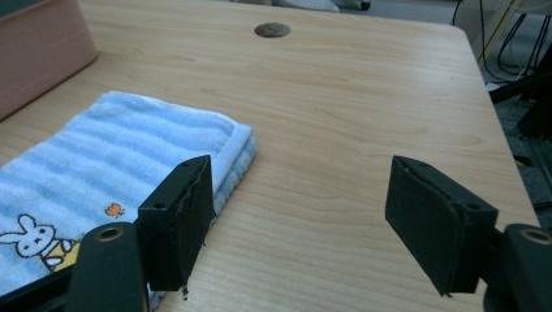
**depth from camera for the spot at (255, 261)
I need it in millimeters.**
Roughly 162 mm from the viewpoint.

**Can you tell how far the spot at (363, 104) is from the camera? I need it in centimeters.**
It's about 26.3 cm away.

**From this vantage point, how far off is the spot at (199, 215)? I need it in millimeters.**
Close to 83 mm.

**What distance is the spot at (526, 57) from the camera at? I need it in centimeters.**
Approximately 132.2 cm.

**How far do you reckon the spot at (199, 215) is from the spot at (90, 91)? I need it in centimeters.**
Looks like 27.1 cm.

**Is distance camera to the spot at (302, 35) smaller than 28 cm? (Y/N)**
N

